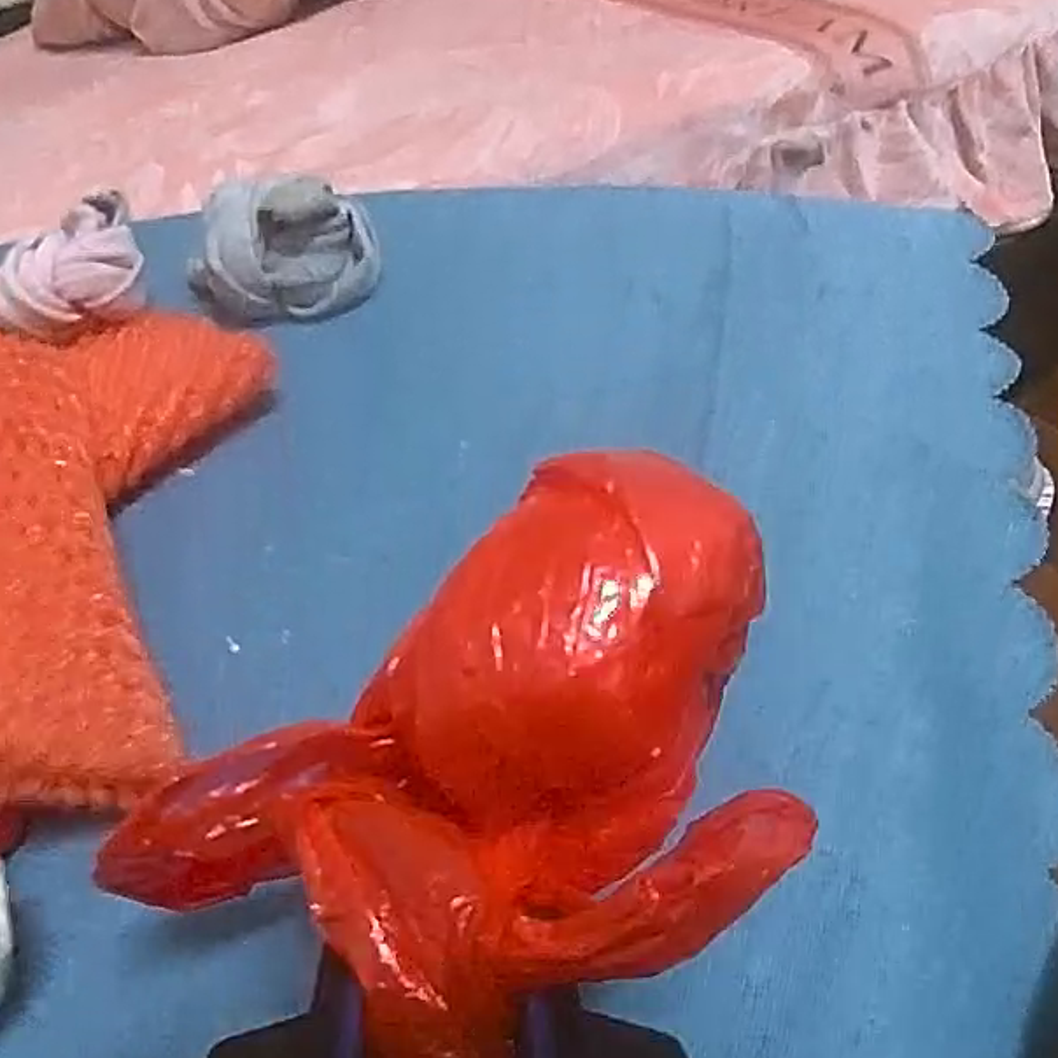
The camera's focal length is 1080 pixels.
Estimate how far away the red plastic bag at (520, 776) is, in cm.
11.2
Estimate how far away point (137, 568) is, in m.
0.252
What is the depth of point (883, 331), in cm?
27.3
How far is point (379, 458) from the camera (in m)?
0.265
